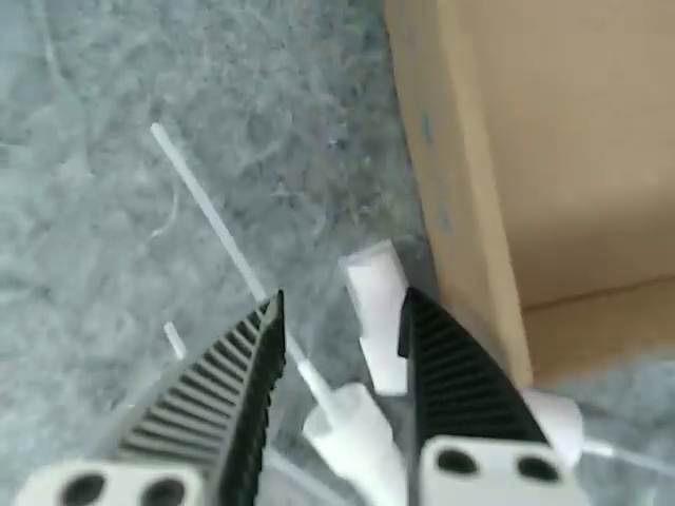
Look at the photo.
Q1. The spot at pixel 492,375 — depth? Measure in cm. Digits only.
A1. 9.9

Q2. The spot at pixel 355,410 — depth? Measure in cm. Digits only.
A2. 15.7

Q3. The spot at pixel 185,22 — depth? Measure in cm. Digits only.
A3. 16.3

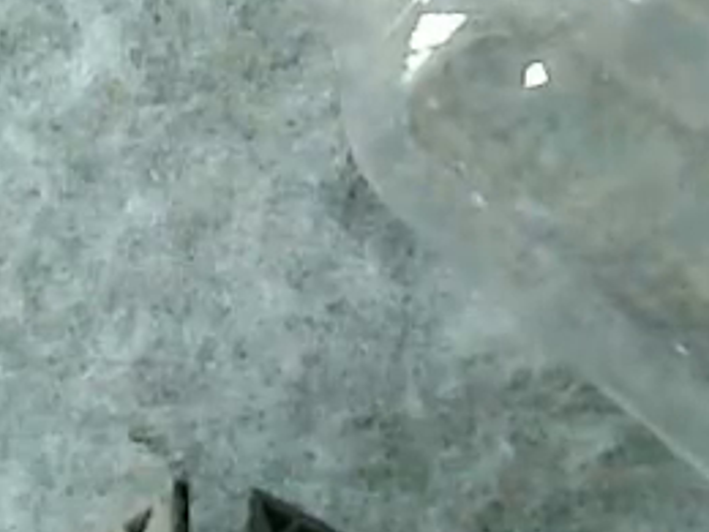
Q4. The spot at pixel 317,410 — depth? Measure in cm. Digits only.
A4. 14.7

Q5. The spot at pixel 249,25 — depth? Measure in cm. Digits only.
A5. 16.4

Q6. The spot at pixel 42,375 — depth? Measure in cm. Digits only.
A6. 15.2

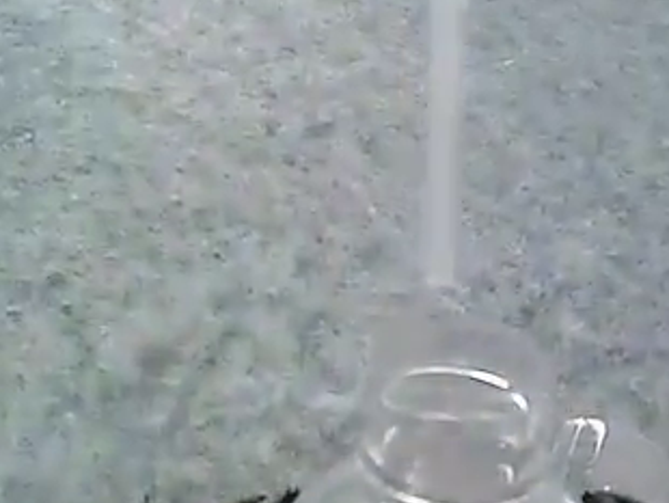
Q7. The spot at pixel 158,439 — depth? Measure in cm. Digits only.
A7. 24.6

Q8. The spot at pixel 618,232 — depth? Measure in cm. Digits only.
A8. 31.9

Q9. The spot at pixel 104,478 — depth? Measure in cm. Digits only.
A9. 23.9

